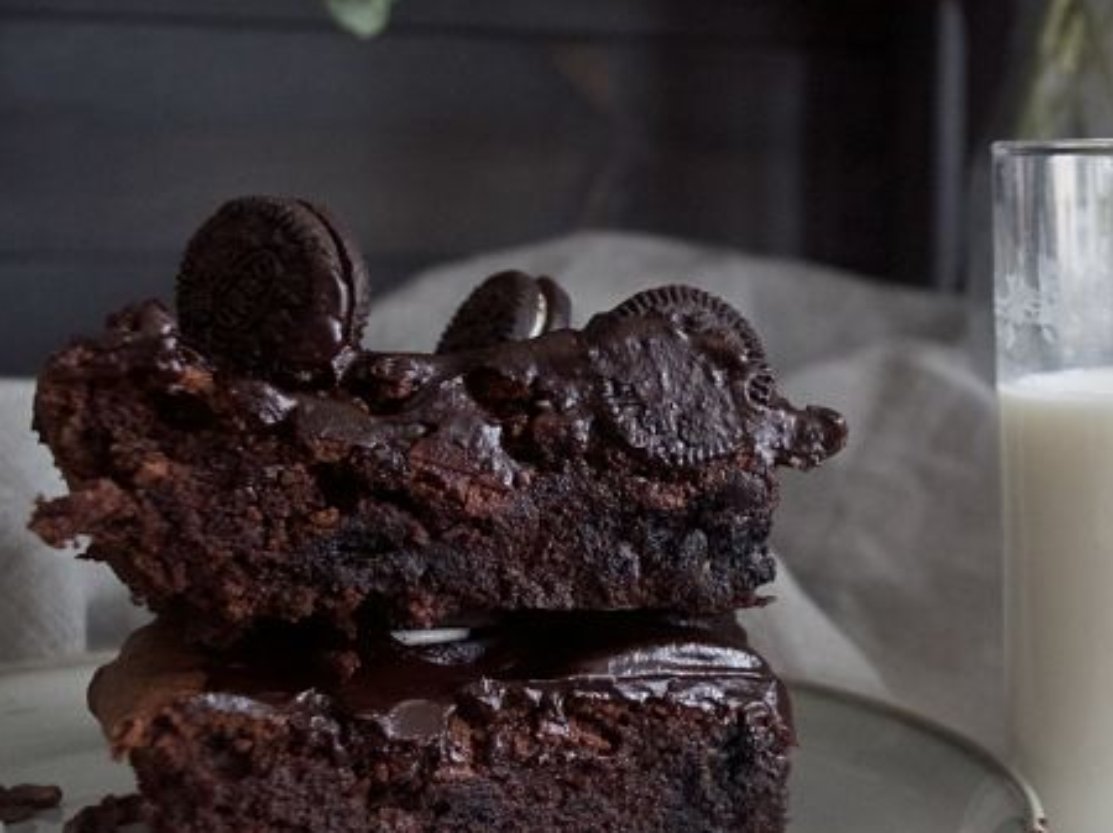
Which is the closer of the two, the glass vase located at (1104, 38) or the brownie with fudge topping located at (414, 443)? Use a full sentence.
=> Between the glass vase located at (1104, 38) and the brownie with fudge topping located at (414, 443), the one closer to the camera is the brownie with fudge topping.
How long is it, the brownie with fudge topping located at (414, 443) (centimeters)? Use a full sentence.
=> Based on the photo, the length of the brownie with fudge topping located at (414, 443) is estimated at 11.3 cm.
